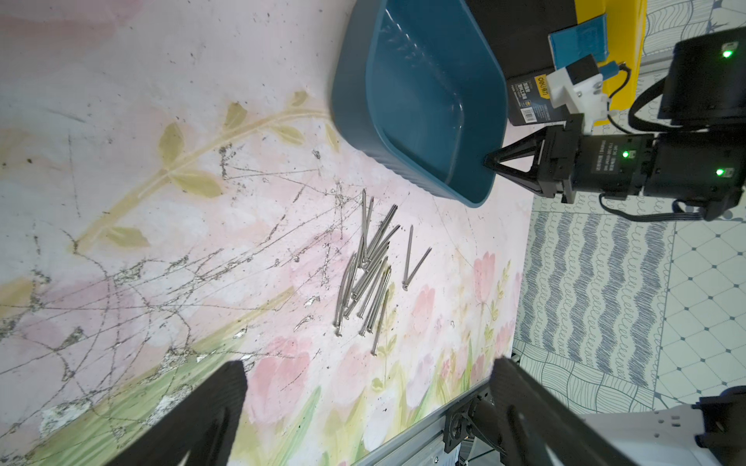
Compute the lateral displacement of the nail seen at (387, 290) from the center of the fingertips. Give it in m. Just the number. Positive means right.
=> 0.024
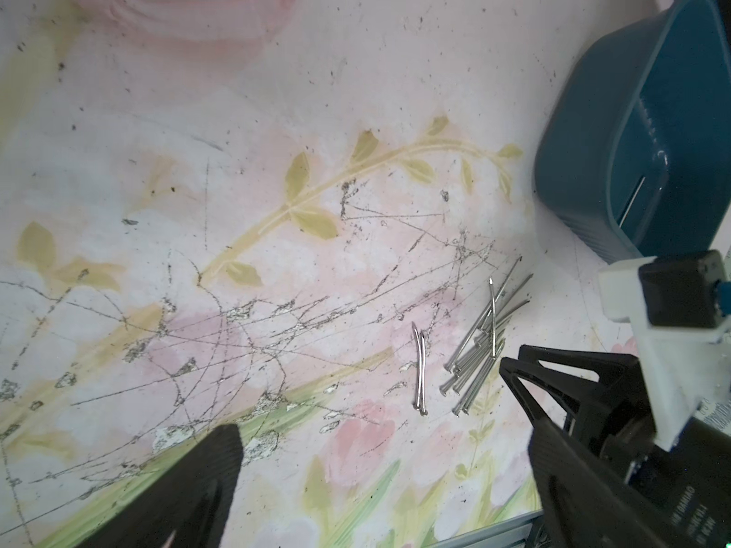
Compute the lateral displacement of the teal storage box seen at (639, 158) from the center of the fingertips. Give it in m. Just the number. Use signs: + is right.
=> 0.281
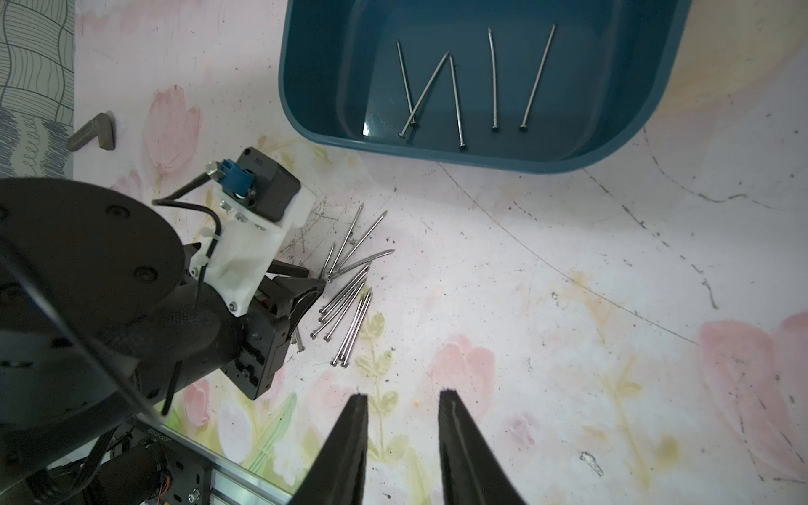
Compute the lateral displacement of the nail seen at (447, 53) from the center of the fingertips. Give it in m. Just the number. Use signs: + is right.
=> 0.037
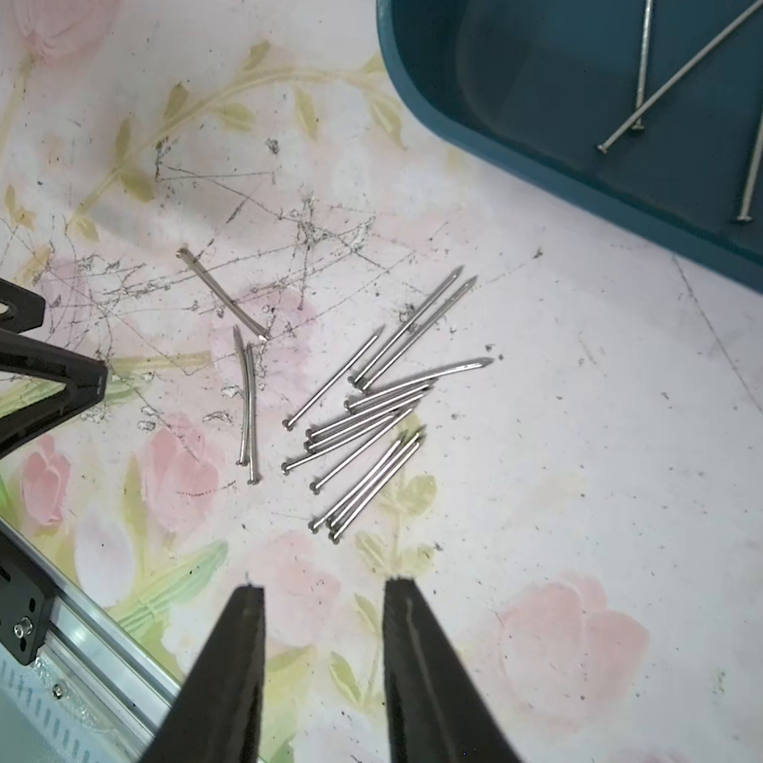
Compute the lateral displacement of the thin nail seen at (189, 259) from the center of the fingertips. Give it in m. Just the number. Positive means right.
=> -0.078
